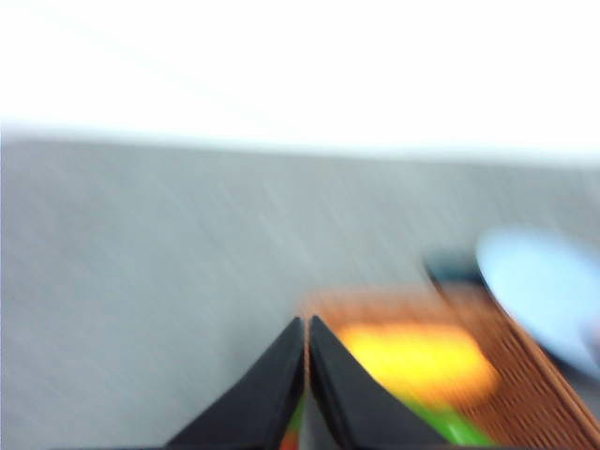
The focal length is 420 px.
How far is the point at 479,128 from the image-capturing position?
856 mm

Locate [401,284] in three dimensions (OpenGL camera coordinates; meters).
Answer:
(0.109, -0.073, -0.517)

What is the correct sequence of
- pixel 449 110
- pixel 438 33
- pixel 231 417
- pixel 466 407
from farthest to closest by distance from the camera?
pixel 449 110 > pixel 438 33 > pixel 466 407 > pixel 231 417

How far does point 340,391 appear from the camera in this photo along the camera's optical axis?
84mm

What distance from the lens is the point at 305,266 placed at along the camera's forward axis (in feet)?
1.712

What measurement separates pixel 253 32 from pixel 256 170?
218mm

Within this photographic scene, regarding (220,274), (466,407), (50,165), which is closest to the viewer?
(466,407)

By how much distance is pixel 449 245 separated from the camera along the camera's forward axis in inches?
23.81

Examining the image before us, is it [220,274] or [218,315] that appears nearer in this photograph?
[218,315]

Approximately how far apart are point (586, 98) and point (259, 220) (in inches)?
28.37

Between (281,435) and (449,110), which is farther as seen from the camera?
(449,110)

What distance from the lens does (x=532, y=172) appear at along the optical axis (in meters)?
0.865

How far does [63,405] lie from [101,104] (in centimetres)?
52.9

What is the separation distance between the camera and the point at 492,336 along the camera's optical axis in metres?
0.396

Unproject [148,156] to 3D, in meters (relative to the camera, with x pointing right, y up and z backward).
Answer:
(-0.273, 0.115, -0.715)

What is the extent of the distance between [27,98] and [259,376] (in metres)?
0.778

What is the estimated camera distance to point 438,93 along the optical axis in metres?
0.796

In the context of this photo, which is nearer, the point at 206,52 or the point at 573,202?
the point at 206,52

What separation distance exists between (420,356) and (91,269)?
1.170 ft

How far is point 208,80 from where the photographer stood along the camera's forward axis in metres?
0.715

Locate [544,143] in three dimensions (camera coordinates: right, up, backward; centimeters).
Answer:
(48.8, 17.0, -90.2)

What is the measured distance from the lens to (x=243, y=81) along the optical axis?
0.725 m

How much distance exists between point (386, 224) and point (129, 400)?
0.408 metres
